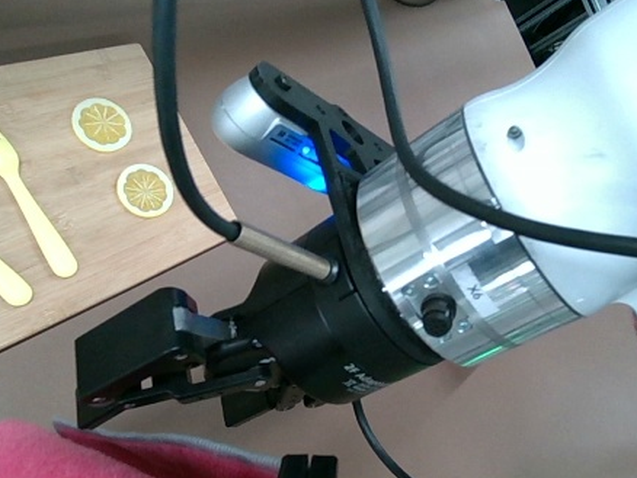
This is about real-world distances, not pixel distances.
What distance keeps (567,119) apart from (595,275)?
0.060 m

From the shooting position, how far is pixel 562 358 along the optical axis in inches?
40.59

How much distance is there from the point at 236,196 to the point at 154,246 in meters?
0.132

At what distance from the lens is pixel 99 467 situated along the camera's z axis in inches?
9.11

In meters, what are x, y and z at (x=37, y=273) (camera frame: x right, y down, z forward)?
(-0.260, 0.033, 0.530)

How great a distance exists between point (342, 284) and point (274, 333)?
0.048 meters

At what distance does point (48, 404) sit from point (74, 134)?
10.66 inches

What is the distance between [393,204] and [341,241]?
3.2cm

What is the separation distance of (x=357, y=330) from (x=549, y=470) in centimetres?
83.6

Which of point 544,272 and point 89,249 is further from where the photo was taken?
point 89,249

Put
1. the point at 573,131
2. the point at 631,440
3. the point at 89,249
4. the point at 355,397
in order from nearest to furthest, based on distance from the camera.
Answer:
the point at 573,131, the point at 355,397, the point at 89,249, the point at 631,440

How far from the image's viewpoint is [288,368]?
0.276 metres

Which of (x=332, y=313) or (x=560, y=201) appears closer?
(x=560, y=201)

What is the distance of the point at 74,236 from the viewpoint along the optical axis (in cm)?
56.2

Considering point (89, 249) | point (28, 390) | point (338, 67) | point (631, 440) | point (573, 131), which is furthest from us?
point (631, 440)

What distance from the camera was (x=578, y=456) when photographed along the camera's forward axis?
0.975 meters

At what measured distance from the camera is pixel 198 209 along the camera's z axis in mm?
205

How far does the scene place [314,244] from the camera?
0.911ft

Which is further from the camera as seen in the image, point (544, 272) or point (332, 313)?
point (332, 313)

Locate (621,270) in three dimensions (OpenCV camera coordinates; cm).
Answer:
(11.5, 1.2, 20.8)

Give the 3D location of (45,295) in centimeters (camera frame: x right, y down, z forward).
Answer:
(-25.3, 5.3, 53.0)

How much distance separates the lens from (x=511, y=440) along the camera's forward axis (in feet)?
2.877

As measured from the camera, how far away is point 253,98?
0.261m
